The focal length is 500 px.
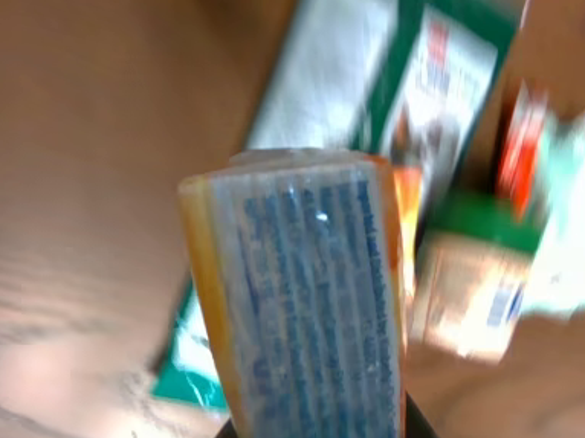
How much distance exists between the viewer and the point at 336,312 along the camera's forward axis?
2.44 inches

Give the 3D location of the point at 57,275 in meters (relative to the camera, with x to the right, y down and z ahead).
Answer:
(-0.121, 0.029, 0.262)

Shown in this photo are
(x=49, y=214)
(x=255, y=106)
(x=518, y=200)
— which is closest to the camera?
(x=49, y=214)

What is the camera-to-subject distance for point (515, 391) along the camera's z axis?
356 mm

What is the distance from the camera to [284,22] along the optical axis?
27.9 cm

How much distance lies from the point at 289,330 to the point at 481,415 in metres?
0.345

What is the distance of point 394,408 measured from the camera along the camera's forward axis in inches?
2.57

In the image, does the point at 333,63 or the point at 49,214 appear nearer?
the point at 49,214

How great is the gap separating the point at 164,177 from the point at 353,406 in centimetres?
22.6

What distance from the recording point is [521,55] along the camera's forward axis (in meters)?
0.324

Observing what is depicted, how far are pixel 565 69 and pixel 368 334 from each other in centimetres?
34.8

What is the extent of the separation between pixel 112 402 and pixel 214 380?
0.056m

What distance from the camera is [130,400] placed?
0.917ft

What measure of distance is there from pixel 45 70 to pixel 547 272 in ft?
1.065

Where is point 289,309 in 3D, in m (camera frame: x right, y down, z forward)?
(0.000, 0.011, 0.061)

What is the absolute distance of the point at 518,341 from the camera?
0.351 metres

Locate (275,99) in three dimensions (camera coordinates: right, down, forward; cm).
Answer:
(-0.9, -6.5, 27.6)

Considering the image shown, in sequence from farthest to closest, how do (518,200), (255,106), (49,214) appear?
(518,200)
(255,106)
(49,214)

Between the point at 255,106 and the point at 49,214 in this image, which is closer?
the point at 49,214

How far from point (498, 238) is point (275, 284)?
233 mm

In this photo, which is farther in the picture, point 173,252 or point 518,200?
point 518,200

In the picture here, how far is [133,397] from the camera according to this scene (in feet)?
0.918

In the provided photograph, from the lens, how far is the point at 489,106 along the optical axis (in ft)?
1.044
